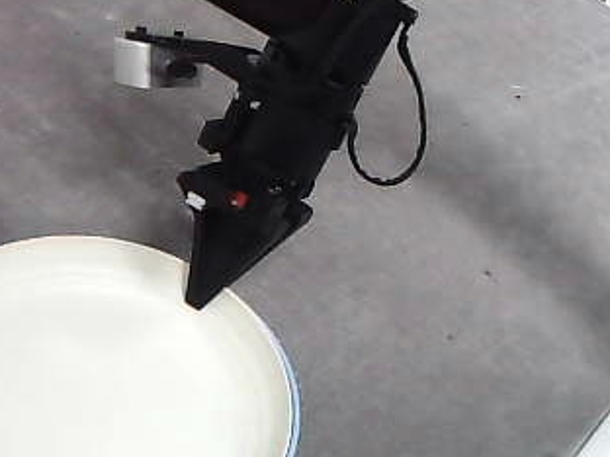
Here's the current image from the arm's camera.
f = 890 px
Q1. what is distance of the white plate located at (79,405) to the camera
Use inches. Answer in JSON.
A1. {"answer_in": 19}

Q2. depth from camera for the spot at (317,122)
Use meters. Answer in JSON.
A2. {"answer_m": 0.47}

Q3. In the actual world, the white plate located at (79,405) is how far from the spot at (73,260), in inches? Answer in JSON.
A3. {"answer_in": 4}

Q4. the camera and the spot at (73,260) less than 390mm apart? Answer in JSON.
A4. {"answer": false}

